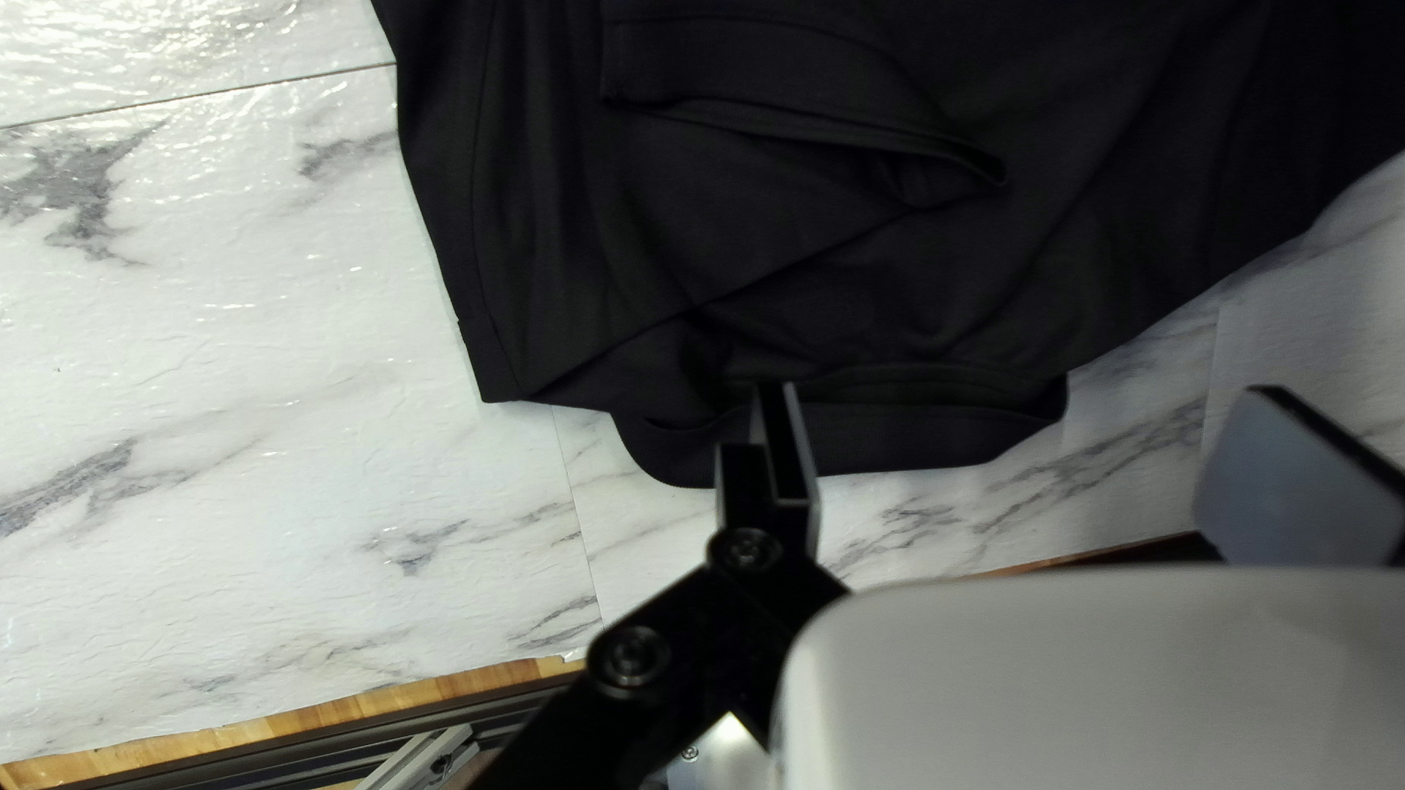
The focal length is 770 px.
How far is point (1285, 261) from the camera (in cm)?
35.0
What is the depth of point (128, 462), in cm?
31.7
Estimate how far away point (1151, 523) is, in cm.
39.8
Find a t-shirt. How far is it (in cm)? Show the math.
Pixel: (875, 201)
Opposite edges: (433, 243), (1279, 243)
Span in the image = 1279 - 433 = 846 px
True span: about 35.1 cm
Distance = focal length * true span / span in the image = 770 * 35.1 / 846 = 31.9 cm
